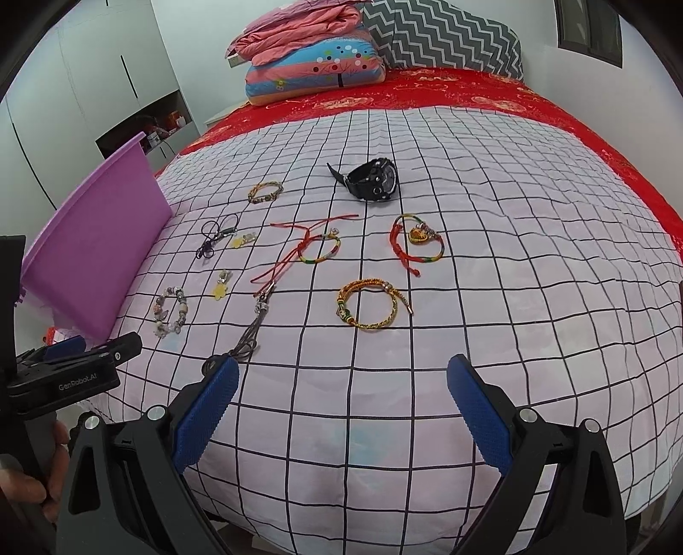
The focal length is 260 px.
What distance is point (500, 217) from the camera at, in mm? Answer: 278 millimetres or so.
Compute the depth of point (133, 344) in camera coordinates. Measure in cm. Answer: That's 15.0 centimetres.
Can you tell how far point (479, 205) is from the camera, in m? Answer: The camera is 0.293 metres from point (479, 205).
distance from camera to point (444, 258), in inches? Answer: About 9.9 inches from the camera.
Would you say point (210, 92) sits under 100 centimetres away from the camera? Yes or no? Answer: no
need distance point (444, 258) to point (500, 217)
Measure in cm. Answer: About 11.6 centimetres apart.
